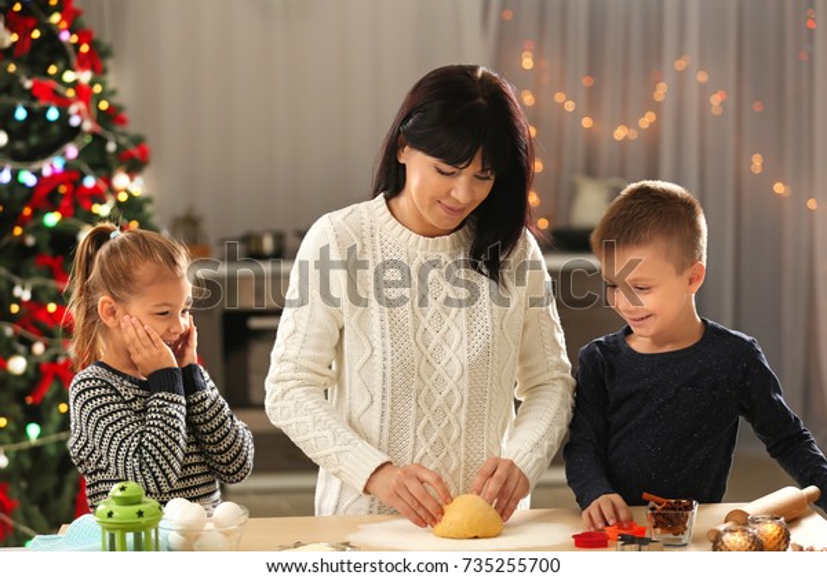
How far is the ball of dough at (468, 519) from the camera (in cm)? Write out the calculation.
Opposite edges: (432, 528), (503, 527)
True size ≈ 9.6 cm
Size in pixels = sqrt((503 - 432)^2 + (528 - 527)^2) = 71 px
Focal length ≈ 1850 px
Distance = focal length * true size / size in pixels = 1850 * 9.6 / 71 = 250.1 cm
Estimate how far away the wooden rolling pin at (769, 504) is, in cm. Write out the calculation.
Opposite edges: (708, 539), (820, 491)
True size ≈ 17.1 cm
Size in pixels = sqrt((820 - 708)^2 + (539 - 491)^2) = 122 px
Distance = focal length * true size / size in pixels = 1850 * 17.1 / 122 = 259.3 cm
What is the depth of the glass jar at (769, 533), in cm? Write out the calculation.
Opposite edges: (749, 525), (788, 526)
True size ≈ 5.0 cm
Size in pixels = sqrt((788 - 749)^2 + (526 - 525)^2) = 39 px
Distance = focal length * true size / size in pixels = 1850 * 5.0 / 39 = 237.2 cm
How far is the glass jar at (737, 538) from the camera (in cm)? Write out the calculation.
Opposite edges: (711, 541), (761, 541)
True size ≈ 6.4 cm
Size in pixels = 761 - 711 = 50 px
Distance = focal length * true size / size in pixels = 1850 * 6.4 / 50 = 236.8 cm
